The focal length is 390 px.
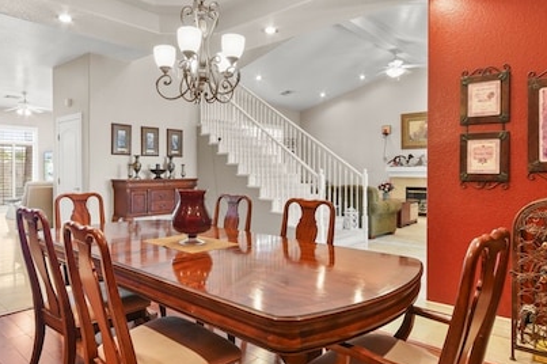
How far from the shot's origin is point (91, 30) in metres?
4.04

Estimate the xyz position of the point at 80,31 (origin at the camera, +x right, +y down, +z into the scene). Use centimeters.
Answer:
(-212, -164, 406)

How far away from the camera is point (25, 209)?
74.0 inches

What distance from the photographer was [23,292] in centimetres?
368

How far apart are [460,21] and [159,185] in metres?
4.57

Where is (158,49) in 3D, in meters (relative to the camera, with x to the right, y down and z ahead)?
(-0.81, -0.92, 2.62)

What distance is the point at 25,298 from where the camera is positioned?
3.54 meters

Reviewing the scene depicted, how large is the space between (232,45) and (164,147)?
14.1ft

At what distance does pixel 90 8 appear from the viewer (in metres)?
3.60

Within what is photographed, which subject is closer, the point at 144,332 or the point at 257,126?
the point at 144,332

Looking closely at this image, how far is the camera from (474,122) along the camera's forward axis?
313cm

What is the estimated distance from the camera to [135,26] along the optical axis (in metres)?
4.00

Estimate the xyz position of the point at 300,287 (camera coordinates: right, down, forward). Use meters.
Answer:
(0.10, 0.41, 1.53)

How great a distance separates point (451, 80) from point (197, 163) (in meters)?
4.77

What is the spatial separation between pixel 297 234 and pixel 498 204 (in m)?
1.59

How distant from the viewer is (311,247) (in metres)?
2.30

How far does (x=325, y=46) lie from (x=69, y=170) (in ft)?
17.6

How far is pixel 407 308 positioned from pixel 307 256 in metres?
0.54

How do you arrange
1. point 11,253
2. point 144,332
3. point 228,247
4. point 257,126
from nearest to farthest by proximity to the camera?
1. point 144,332
2. point 228,247
3. point 11,253
4. point 257,126

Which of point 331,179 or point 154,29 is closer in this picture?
point 154,29

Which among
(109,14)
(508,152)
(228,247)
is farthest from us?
(109,14)

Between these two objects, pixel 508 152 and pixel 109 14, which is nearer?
pixel 508 152

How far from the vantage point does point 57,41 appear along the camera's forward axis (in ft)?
16.5
